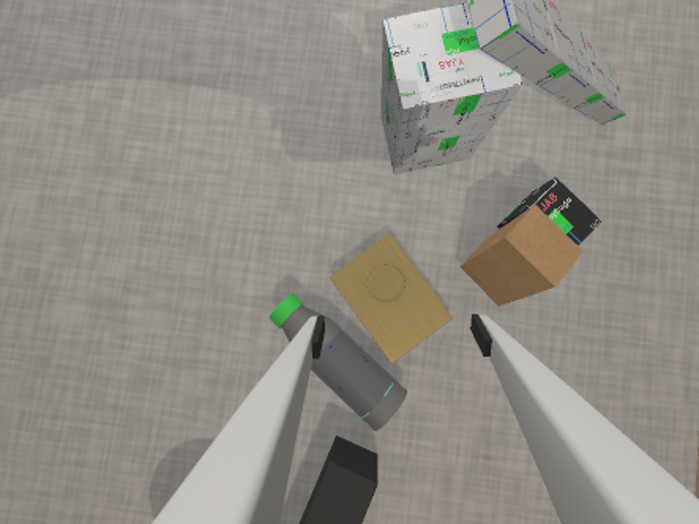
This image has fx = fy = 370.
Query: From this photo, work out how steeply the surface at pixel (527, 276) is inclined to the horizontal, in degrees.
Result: 72°
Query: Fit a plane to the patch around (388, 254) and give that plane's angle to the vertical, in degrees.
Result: 90°
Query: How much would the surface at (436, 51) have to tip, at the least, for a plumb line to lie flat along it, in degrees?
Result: 90°
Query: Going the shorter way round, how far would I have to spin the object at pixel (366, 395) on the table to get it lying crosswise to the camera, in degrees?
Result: 43°
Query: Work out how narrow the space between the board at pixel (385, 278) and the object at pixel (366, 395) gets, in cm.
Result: 0.7 centimeters
